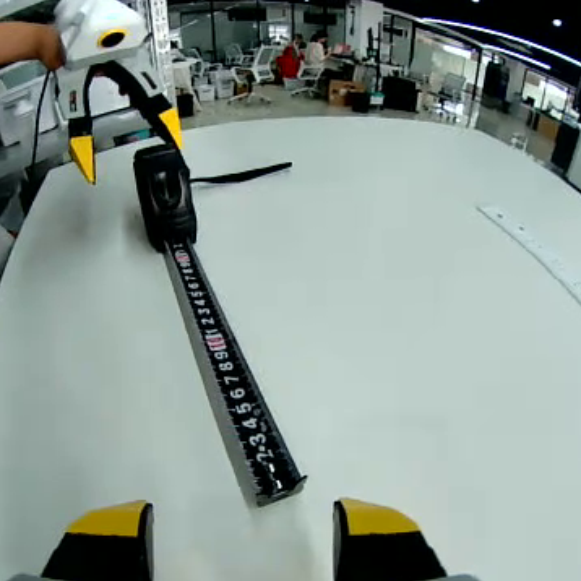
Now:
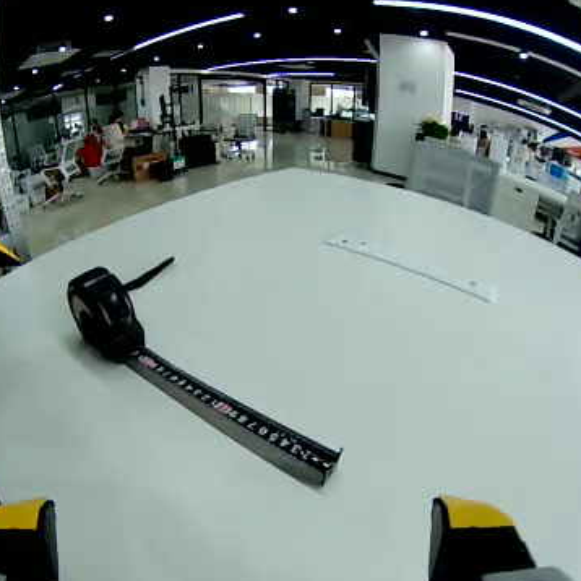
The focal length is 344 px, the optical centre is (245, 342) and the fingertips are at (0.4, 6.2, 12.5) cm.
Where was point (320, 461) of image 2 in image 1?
[275, 474]
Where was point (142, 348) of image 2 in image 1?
[187, 243]
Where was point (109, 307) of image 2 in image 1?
[155, 185]
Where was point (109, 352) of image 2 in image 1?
[152, 236]
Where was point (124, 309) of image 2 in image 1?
[173, 192]
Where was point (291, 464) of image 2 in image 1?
[241, 457]
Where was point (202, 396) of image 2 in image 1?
[204, 318]
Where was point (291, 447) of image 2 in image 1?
[254, 433]
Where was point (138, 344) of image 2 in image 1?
[185, 238]
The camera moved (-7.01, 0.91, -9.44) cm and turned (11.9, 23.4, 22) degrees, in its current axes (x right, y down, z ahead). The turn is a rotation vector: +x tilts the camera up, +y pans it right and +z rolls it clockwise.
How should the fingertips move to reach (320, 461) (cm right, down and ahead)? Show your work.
In image 1: (275, 474)
Lens distortion: small
With the camera's turn undone = (275, 474) rotated by (-11.9, -23.4, -22) degrees = (200, 571)
Disparity in x = 200 - 320 = -120 px
Pixels from centre = 200 - 245 = -45 px
Depth = (focal length * move right - pixels from centre * move ahead) / disparity = (344 * (-7.01) - (-45) * (-9.44)) / (-120) = (-2411.44 - 424.8) / (-120) = -2836.24 / (-120) = 23.6 cm
Right of the camera ≈ 5.5 cm
Down from the camera ≈ 8.7 cm
From the fingertips = (right, down, depth) - fingertips = (5.5, 8.7, 23.6) - (0.4, 6.2, 12.5) = (5.1, 2.5, 11.1) cm
Between the fingers? no
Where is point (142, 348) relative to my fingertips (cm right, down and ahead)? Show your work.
In image 1: (187, 243)
Lens distortion: small
With the camera's turn undone = (187, 243) rotated by (-11.9, -23.4, -22) degrees = (3, 368)
Disparity in x = 3 - 142 = -139 px
Pixels from centre = 3 - 245 = -242 px
Depth = (focal length * move right - pixels from centre * move ahead) / disparity = (344 * (-7.01) - (-242) * (-9.44)) / (-139) = (-2411.44 - 2284.48) / (-139) = -4695.92 / (-139) = 33.8 cm
Right of the camera ≈ -10.5 cm
Down from the camera ≈ 0.6 cm
From the fingertips = (right, down, depth) - fingertips = (-10.5, 0.6, 33.8) - (0.4, 6.2, 12.5) = (-10.9, -5.6, 21.3) cm
Between the fingers? no
